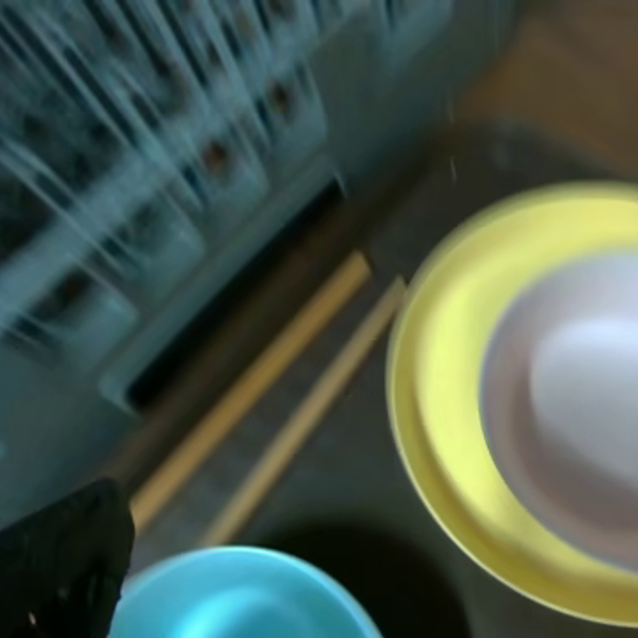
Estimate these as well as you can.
In normalised coordinates running from -1 at the left edge to +1 at the right edge, is the yellow-green plate at x=559, y=224's horizontal coordinate negative or positive?
=> Positive.
After a quarter turn to the right, which edge would the dish rack at x=7, y=295 be closer to, the top or bottom?
=> Top.
